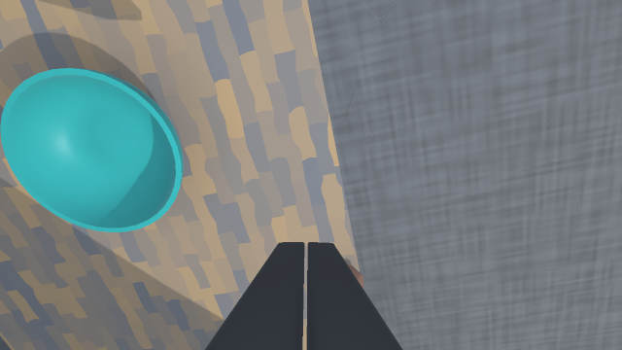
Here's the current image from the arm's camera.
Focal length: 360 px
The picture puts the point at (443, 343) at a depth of 288 millimeters.
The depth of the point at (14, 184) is 233 millimeters.
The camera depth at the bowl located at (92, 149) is 217 millimeters.
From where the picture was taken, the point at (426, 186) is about 228 millimeters away.
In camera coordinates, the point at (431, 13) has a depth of 186 millimeters.
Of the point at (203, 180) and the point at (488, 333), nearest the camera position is the point at (203, 180).
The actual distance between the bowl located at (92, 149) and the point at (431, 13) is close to 207 millimeters.
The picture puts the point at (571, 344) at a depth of 286 millimeters.
